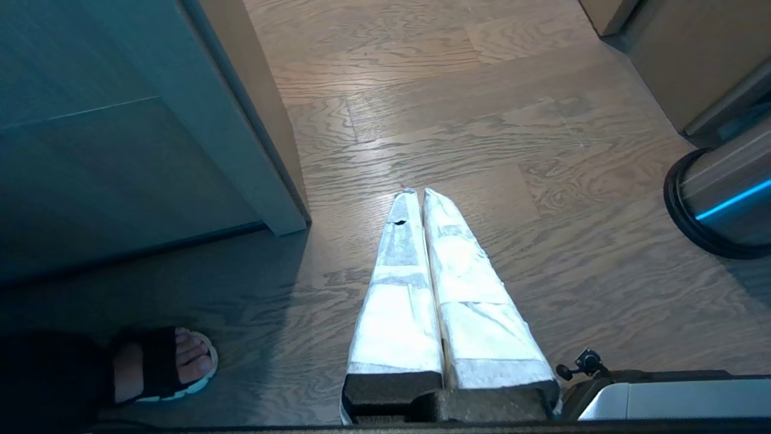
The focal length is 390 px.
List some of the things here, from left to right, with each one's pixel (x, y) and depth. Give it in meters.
wooden door: [120, 133], 0.411 m
black slide sandal: [158, 346], 0.644 m
wooden door: [689, 55], 0.755 m
metal trash can: [720, 198], 0.672 m

